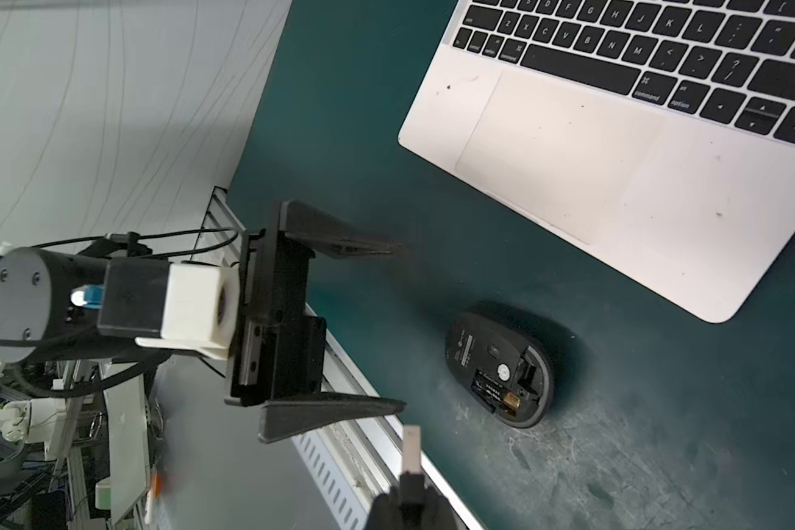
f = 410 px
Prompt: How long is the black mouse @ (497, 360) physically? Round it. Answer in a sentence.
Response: End to end, the black mouse @ (497, 360) spans about 0.09 m.

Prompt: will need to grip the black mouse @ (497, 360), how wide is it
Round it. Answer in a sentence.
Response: Side to side, the width of the black mouse @ (497, 360) is about 0.06 m.

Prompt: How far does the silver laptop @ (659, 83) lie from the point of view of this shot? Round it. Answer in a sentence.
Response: The distance between the camera and the silver laptop @ (659, 83) comes out to 0.26 m.

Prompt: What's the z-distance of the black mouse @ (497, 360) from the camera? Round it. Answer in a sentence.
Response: The depth of the black mouse @ (497, 360) is 0.29 m.

